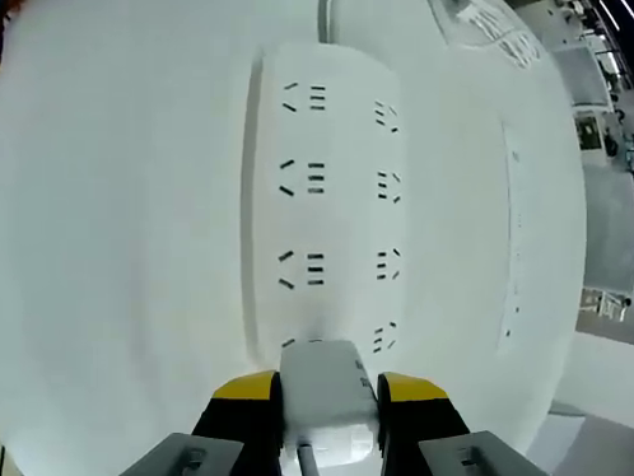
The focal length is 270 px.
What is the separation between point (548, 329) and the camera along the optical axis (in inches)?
14.29

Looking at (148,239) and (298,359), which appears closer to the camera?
(298,359)

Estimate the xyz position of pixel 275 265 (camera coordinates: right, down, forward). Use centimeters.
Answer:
(-2.0, 1.3, 13.2)

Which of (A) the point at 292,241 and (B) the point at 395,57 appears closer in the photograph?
(A) the point at 292,241

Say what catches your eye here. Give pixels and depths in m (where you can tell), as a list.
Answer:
- white power strip [326,190]: 0.136 m
- white charger [330,393]: 0.086 m
- white desk [91,234]

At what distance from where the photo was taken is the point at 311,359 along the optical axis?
4.25 inches

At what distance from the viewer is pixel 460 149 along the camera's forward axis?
0.221 meters

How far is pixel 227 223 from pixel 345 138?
0.265 feet

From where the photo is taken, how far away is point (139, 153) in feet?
0.412

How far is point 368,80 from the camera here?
146 millimetres

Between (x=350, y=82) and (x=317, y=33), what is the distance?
70mm

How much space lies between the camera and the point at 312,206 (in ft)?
0.440

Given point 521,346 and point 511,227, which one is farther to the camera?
point 521,346

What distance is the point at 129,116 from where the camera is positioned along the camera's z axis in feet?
0.396

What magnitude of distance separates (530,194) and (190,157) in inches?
15.78

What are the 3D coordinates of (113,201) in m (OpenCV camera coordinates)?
(-0.116, -0.023, 0.121)

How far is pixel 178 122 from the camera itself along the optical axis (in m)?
0.133

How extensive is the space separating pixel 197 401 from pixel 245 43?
24.0cm
